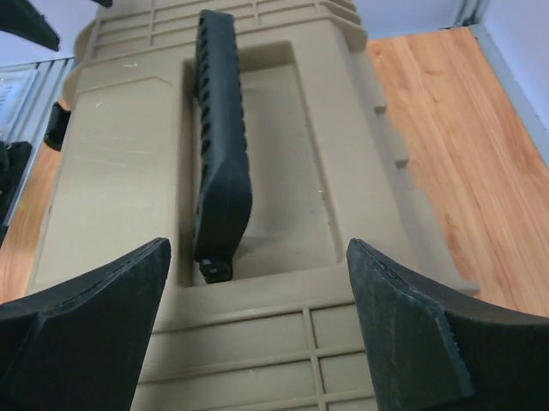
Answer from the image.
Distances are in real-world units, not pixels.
I'm wondering how far point 156,121 is from point 317,233.
Answer:
Approximately 124 mm
I'd like the distance from the camera to point 156,121.
Answer:
Approximately 213 mm
From this vantage point, how far off is point 438,68?
Answer:
Approximately 500 mm
What is the direct line distance between point 438,68 and point 99,363?
Answer:
Approximately 565 mm
Which would the camera see as farther away: point 116,94 or point 546,82?
Answer:
Point 546,82
